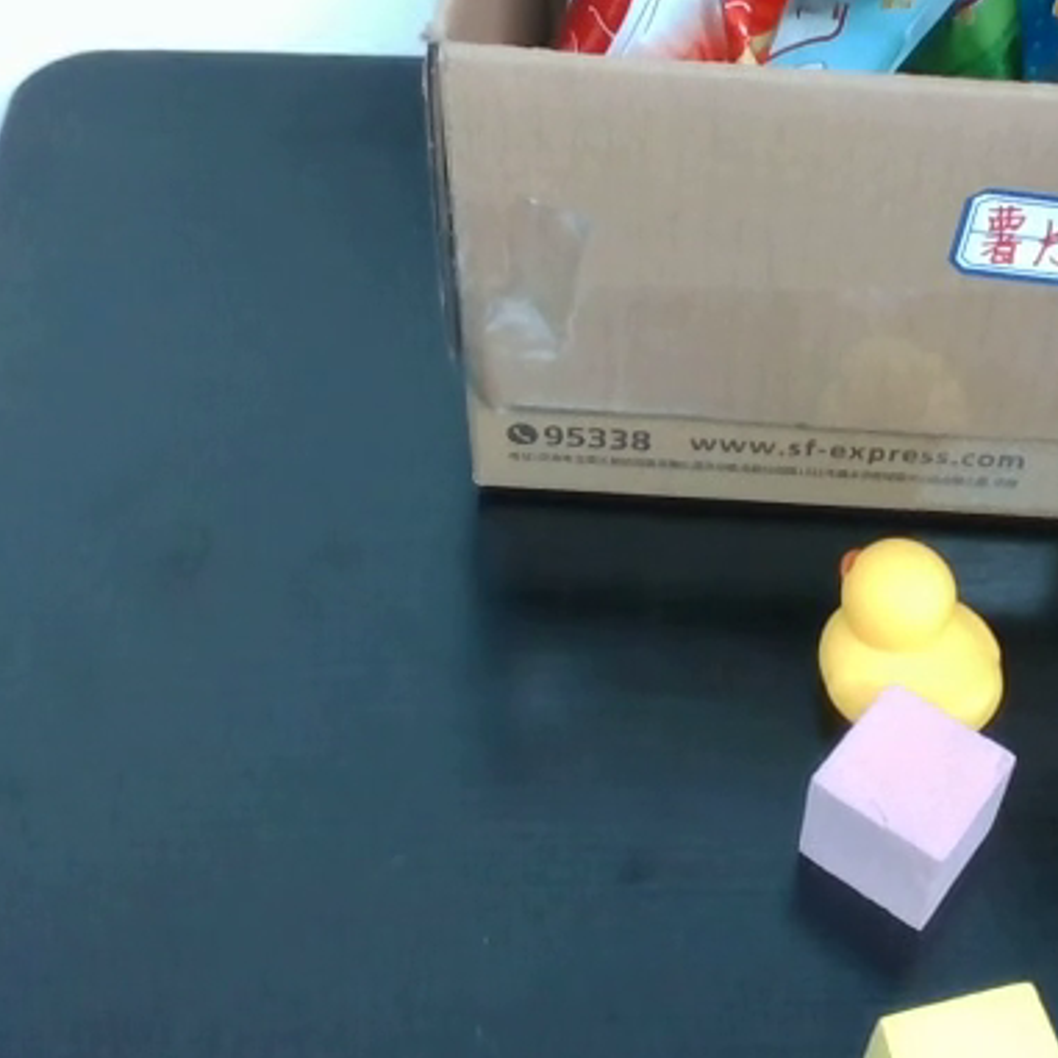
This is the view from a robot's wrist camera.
Prompt: Trimming the image upward from its lower edge, which of the lilac cube located at [901, 801] or the yellow rubber duck located at [901, 631] is the first to be trimmed off? Answer in JSON.
Response: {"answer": "the lilac cube"}

Prompt: Scanning this photo from bottom to top, which do you reach first, the yellow rubber duck located at [901, 631] or the lilac cube located at [901, 801]? Answer in JSON.
Response: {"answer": "the lilac cube"}

